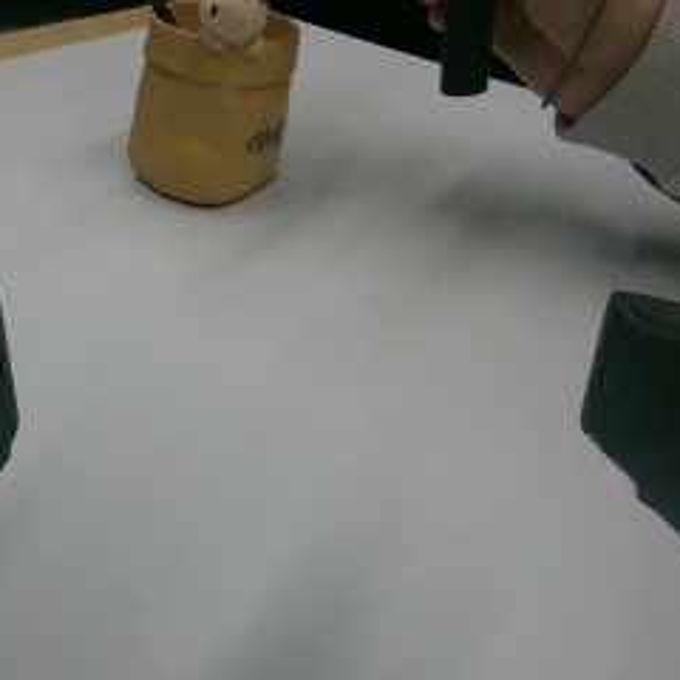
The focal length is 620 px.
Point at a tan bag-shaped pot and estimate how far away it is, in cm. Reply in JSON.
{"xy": [211, 106], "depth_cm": 27.9}
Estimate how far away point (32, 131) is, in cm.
35.5
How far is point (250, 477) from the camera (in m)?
0.19
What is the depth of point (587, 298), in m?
0.30
